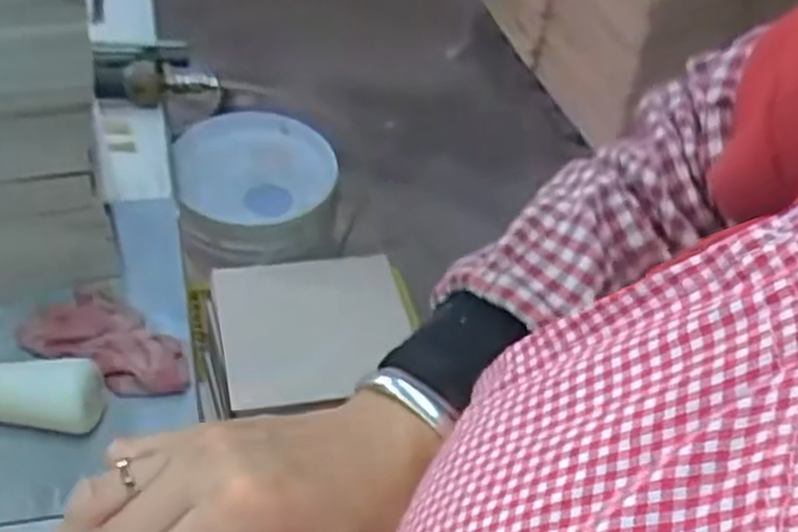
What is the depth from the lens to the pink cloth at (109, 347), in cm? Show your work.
Edge pixels: (37, 311), (190, 384)
True size across the view ~ 16.3 cm
Size in pixels = sqrt((190 - 37)**2 + (384 - 311)**2) = 170 px
Focal length ~ 830 px
Distance from the camera = focal length * true size / size in pixels = 830 * 16.3 / 170 = 79.6 cm
